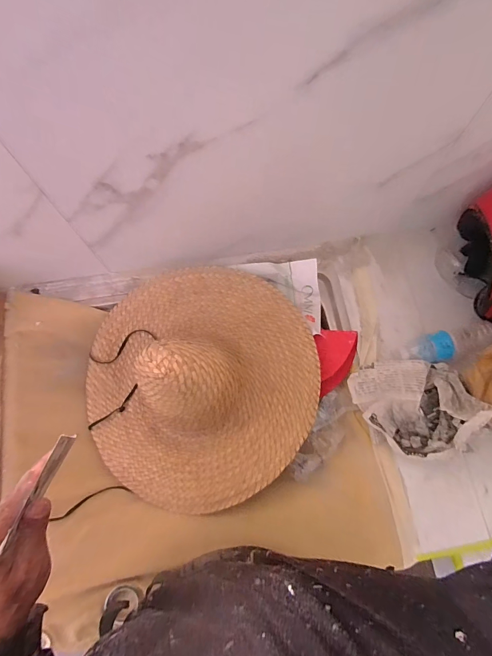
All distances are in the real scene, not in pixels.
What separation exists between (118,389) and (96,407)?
5.6 centimetres

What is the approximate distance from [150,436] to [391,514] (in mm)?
453

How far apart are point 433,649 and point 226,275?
607 mm

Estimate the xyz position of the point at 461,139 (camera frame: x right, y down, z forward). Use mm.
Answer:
(331, -287, 524)

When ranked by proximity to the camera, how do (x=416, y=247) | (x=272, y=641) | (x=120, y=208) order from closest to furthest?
1. (x=272, y=641)
2. (x=120, y=208)
3. (x=416, y=247)

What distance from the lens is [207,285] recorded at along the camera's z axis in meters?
0.692

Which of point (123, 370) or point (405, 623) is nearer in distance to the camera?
point (405, 623)

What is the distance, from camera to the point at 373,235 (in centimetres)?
72.2

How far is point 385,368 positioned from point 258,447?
28.0 centimetres

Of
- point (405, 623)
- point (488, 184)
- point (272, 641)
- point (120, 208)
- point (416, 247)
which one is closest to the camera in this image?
point (405, 623)

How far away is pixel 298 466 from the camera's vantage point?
602 mm

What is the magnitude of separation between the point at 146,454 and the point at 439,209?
2.509 ft

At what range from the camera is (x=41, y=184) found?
0.480m

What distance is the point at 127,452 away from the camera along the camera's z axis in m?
0.640

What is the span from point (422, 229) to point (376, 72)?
401 mm

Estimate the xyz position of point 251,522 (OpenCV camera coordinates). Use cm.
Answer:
(0.9, 33.9, 57.5)

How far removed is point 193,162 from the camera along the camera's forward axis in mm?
486

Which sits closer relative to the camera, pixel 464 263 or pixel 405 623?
pixel 405 623

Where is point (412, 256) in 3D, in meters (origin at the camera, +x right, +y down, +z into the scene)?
(0.361, -0.152, 0.731)

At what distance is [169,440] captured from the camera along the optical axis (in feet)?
2.073

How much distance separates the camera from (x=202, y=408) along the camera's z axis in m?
0.560

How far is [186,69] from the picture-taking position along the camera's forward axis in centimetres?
37.4
